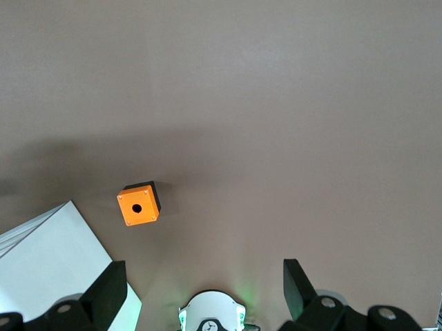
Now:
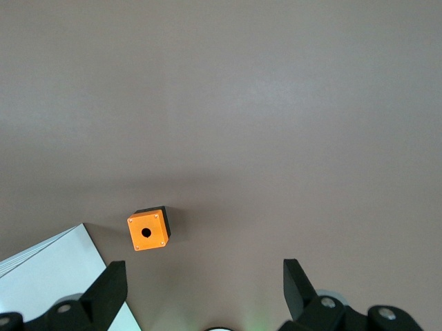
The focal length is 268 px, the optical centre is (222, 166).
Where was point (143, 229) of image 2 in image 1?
[134, 205]
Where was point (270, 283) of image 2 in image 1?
[257, 249]
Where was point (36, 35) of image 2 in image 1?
out of view
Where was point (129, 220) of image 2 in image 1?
[119, 197]
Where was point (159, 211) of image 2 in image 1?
[149, 187]
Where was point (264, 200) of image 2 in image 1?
[252, 172]
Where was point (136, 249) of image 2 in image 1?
[127, 224]
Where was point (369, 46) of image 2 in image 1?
[361, 13]
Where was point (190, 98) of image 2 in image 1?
[176, 69]
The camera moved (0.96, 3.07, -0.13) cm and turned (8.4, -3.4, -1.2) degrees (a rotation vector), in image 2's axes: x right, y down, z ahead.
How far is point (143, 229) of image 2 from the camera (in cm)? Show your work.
Same point in image 1: (134, 205)
Lens distortion: small
Corrected for the turn = (134, 205) rotated by (-8.4, 3.4, 1.2) degrees = (148, 243)
Parallax in y = 243 - 229 = 14 px
Pixels from centre = 243 - 166 = 77 px
Depth = (focal length * move down - pixels from centre * move ahead) / parallax = (268 * 3.07 - 77 * (-0.13)) / 14 = (822.76 - (-10.01)) / 14 = 832.77 / 14 = 59.5 cm
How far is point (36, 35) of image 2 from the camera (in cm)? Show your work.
Same point in image 1: out of view, so can't triangulate
Depth by eye ~ 59.4 cm
